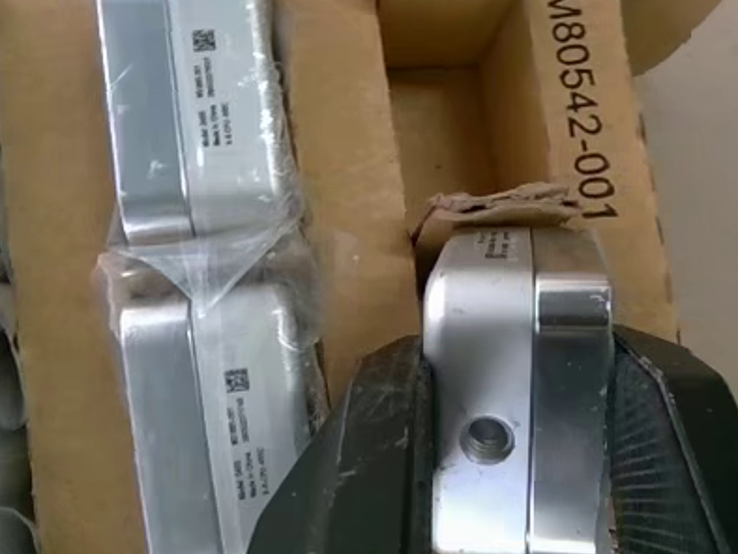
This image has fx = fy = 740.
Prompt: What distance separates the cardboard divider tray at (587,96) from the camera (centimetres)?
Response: 12.2 cm

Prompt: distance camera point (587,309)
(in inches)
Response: 3.4 in

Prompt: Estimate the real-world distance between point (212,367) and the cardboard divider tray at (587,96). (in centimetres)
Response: 7.4 cm

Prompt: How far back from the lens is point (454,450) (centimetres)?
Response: 9.0 cm

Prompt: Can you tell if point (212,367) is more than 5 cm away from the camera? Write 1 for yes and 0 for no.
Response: 1

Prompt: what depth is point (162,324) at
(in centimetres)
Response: 9.9 cm

